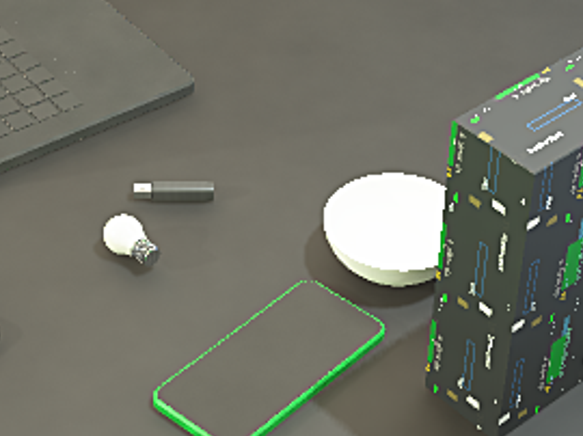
[request] Tell me how far into the scene the point at 260,426 sits, measured from the camera. Roughly is fine.
[reply] 1069 mm
[request] Give me the range from the camera to the bulb at 130,240. Roughly is fine.
[reply] 1174 mm
[request] What is the true 3D distance from the point at 424,180 to the bulb at 130,240? Roughly is fine.
[reply] 197 mm
[request] Compare the depth of the box at 577,214 and the point at 3,100. Which is farther?
[reply] the point at 3,100
[request] If I'm looking through this camera, how far away is the point at 521,376? Roughly is fine.
[reply] 1051 mm
[request] What's the z-distance of the point at 486,87 from the camera? Roughly is fine.
[reply] 1340 mm
[request] What's the z-distance of the point at 424,180 from the camera? Roughly is fine.
[reply] 1204 mm
[request] I need to know if the point at 344,329 is closer than 580 mm to the camera.
[reply] nope
